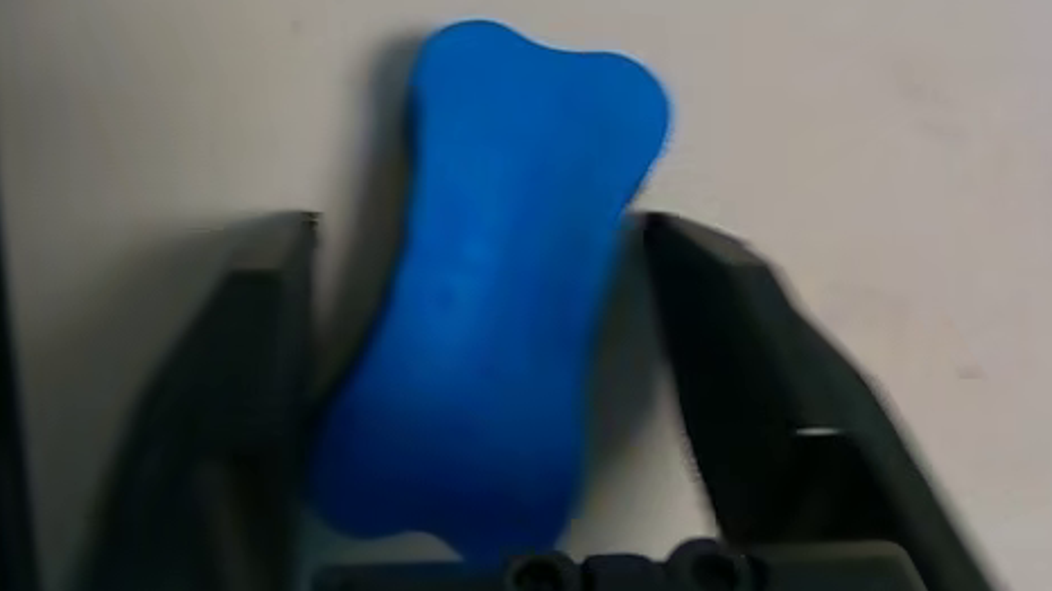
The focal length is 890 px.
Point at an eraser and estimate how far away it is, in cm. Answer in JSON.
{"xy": [488, 287], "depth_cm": 12.7}
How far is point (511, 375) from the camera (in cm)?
12.5
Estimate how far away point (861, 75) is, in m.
0.165
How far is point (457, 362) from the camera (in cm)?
12.4
